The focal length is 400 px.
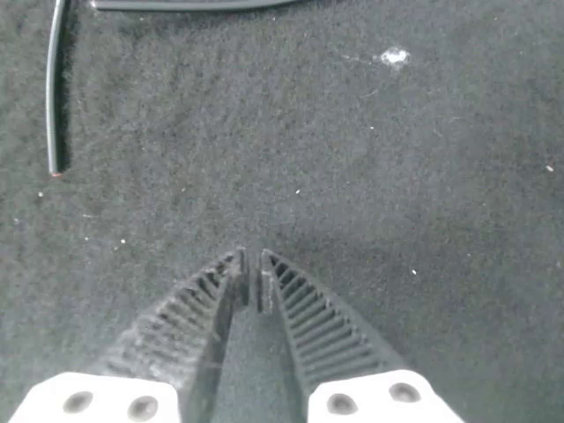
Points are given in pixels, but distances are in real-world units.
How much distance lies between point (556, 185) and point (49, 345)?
0.174m

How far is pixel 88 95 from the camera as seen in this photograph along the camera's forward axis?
0.443ft

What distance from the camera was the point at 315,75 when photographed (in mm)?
135

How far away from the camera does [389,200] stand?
13.1cm

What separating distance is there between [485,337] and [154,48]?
0.474ft

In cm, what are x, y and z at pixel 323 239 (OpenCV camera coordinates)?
(1.5, 1.1, 13.1)

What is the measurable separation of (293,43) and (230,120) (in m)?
0.033

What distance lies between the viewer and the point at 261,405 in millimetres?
128

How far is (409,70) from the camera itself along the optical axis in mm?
135

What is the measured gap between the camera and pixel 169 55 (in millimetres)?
135

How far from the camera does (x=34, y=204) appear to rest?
0.133 metres

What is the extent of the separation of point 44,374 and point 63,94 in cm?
9.4

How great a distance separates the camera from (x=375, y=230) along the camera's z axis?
0.132 metres

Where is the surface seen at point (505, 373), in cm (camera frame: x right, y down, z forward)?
(7.3, 5.4, 12.8)

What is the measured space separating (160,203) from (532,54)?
0.138 metres

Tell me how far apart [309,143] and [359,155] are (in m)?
0.017

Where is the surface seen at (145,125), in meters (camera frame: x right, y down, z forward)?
(-0.044, -0.027, 0.134)

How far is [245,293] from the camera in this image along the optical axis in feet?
0.389
